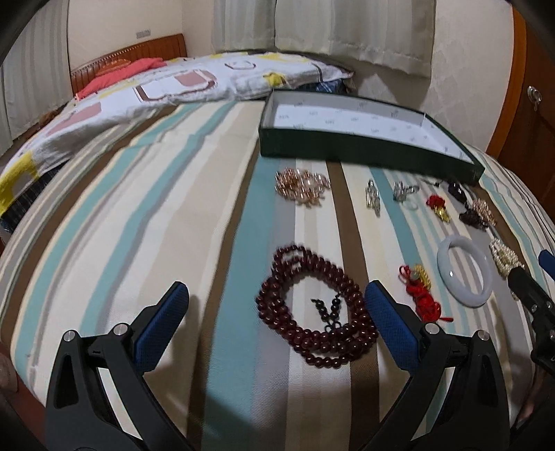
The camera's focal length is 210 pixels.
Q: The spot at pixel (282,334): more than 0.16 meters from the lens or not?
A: no
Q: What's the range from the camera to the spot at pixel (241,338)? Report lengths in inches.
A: approx. 3.9 inches
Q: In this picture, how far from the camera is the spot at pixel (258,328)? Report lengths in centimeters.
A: approx. 10.3 centimeters
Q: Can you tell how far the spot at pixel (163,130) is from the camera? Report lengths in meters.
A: approx. 0.283 meters
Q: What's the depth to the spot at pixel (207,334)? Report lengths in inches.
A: approx. 3.9 inches
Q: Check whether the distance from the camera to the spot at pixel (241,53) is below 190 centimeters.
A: yes
